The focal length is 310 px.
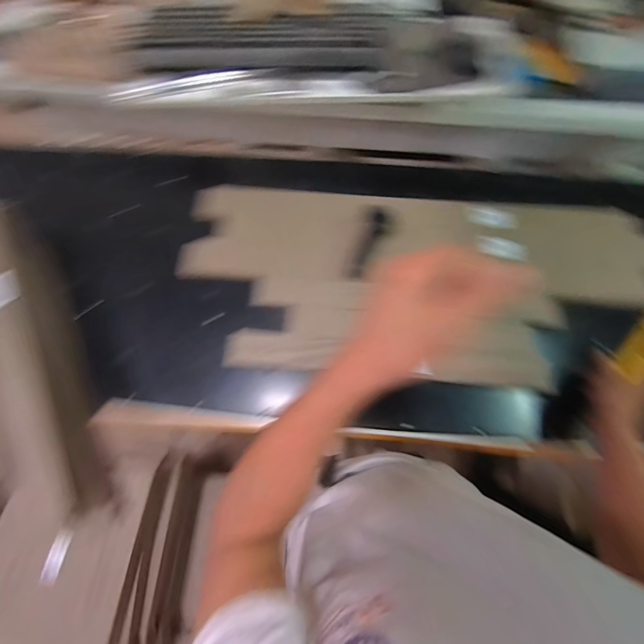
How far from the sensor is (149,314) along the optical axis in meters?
0.567

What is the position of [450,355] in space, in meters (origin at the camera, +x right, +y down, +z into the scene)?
(0.238, 0.062, 0.572)

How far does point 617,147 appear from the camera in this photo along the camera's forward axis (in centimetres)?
91.9

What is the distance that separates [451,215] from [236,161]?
50.8cm

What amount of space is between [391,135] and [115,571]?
1453 millimetres

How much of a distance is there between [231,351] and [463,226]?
52.7cm

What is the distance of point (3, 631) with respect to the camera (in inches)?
28.99

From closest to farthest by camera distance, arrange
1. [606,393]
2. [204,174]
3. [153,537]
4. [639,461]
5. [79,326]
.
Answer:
1. [639,461]
2. [606,393]
3. [79,326]
4. [204,174]
5. [153,537]

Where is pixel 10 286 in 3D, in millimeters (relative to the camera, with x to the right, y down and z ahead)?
(-498, -57, 493)

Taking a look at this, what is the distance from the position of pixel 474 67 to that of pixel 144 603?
139.4cm

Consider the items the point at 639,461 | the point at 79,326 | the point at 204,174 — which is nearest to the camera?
the point at 639,461

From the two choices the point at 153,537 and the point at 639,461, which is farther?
the point at 153,537

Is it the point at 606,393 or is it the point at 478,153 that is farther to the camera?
the point at 478,153

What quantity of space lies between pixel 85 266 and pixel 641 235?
114.7cm

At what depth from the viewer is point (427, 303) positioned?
58.8 cm

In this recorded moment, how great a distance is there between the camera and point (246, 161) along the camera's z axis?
74.0cm

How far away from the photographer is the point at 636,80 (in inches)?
26.24

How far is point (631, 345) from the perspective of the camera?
1.667 feet

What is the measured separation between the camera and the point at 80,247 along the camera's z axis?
0.648m

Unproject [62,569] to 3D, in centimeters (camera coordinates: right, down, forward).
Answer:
(-63.8, 61.0, 76.0)

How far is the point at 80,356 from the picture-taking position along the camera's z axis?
1.811 feet

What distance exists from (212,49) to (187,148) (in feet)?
1.968

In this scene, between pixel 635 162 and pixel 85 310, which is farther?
pixel 635 162
